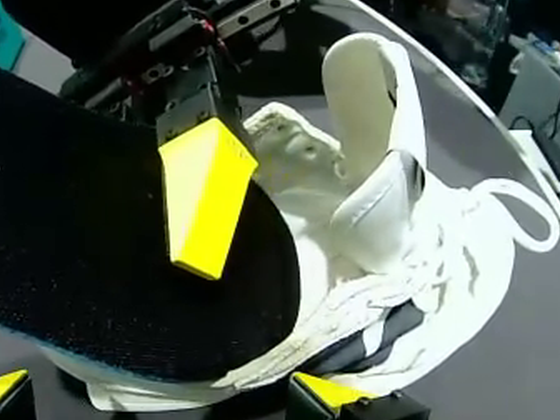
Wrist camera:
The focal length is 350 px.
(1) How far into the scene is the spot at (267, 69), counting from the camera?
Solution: I'd say 385 mm.
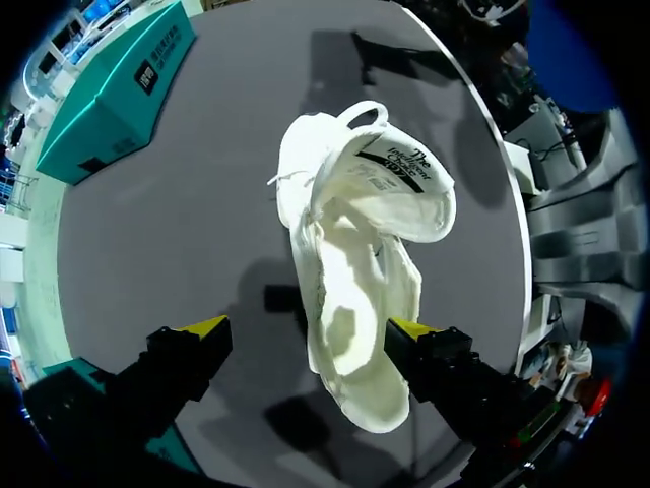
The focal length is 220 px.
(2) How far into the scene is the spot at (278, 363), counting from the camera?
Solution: I'd say 216 mm.
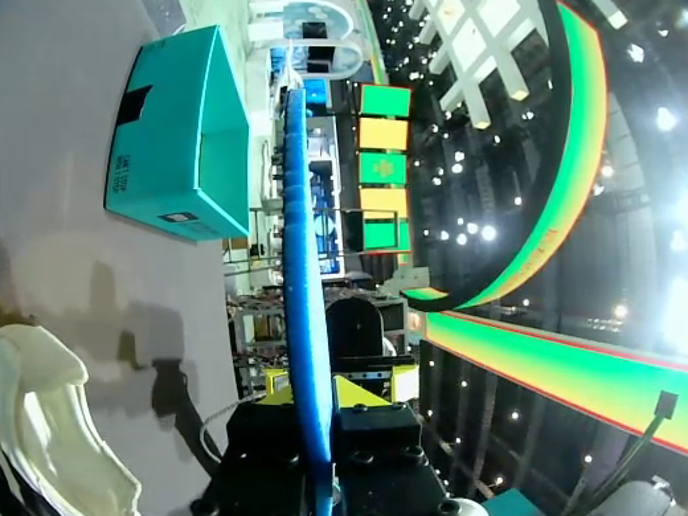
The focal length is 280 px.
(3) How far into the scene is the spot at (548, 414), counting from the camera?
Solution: I'd say 3455 mm.
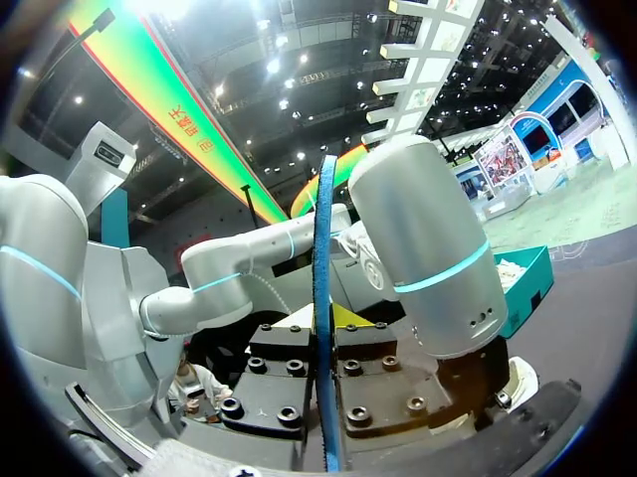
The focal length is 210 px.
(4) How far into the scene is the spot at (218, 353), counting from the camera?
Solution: I'd say 2402 mm.
